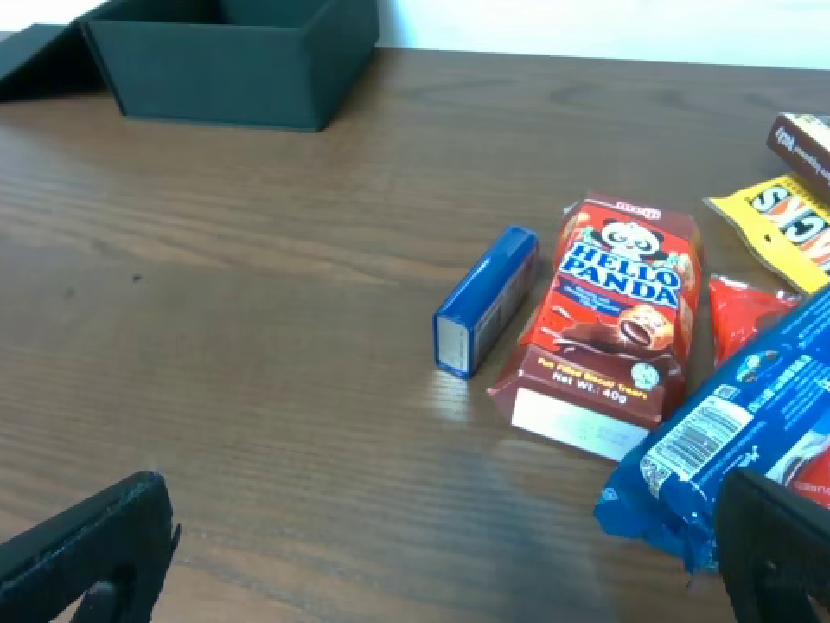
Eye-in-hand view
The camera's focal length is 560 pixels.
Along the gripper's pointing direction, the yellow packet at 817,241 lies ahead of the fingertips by 23.4 centimetres.
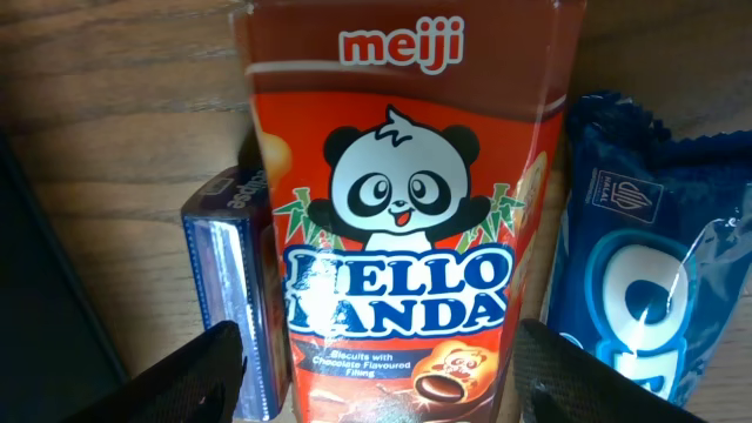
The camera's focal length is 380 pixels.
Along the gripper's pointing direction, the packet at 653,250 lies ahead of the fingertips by 1.0 centimetres.
